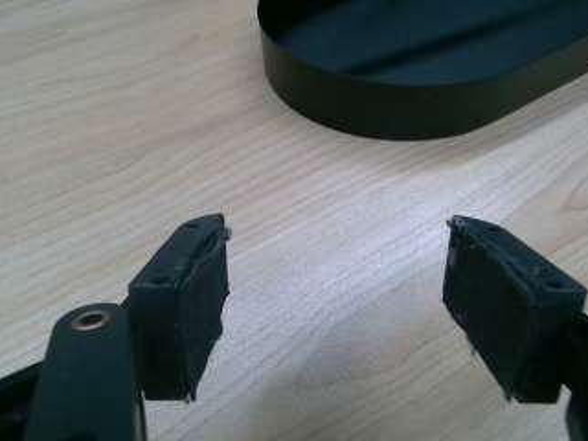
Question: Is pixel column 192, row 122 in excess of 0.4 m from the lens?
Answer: no

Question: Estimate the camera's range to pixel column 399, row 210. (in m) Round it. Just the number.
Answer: 0.16

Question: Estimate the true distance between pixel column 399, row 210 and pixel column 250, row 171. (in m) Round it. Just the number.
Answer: 0.07

